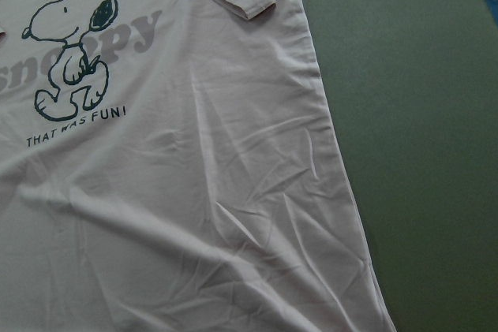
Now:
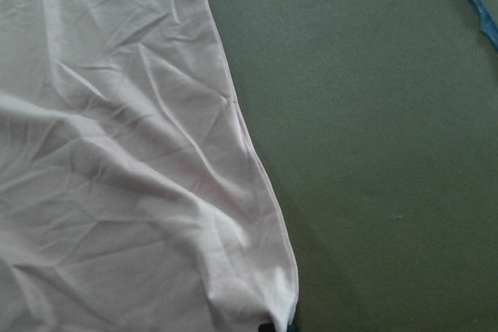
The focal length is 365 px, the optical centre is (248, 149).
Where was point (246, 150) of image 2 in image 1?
[381, 313]
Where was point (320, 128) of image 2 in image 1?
[443, 298]
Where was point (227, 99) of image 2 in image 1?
[364, 262]
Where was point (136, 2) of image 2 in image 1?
[279, 153]
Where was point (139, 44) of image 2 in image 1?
[283, 194]
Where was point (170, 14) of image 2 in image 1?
[309, 169]
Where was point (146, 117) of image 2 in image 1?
[295, 268]
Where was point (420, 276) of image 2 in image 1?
out of view
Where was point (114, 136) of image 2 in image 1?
[267, 279]
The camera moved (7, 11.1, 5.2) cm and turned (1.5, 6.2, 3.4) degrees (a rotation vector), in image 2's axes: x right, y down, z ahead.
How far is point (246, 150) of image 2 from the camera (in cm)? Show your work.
Same point in image 1: (381, 313)
Lens distortion: small
With the camera's turn undone = (381, 313) rotated by (-1.5, -6.2, -3.4) degrees = (348, 312)
Parallax in y = 312 - 150 = 162 px
Pixels from centre = 312 - 149 = 163 px
Depth = (focal length * move down - pixels from centre * move ahead) / parallax = (365 * 11.1 - 163 * 5.2) / 162 = (4051.5 - 847.6) / 162 = 3203.9 / 162 = 19.8 cm
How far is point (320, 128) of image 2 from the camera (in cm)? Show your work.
Same point in image 1: (443, 298)
Lens distortion: small
With the camera's turn undone = (443, 298) rotated by (-1.5, -6.2, -3.4) degrees = (405, 291)
Parallax in y = 291 - 128 = 163 px
Pixels from centre = 291 - 149 = 142 px
Depth = (focal length * move down - pixels from centre * move ahead) / parallax = (365 * 11.1 - 142 * 5.2) / 163 = (4051.5 - 738.4) / 163 = 3313.1 / 163 = 20.3 cm
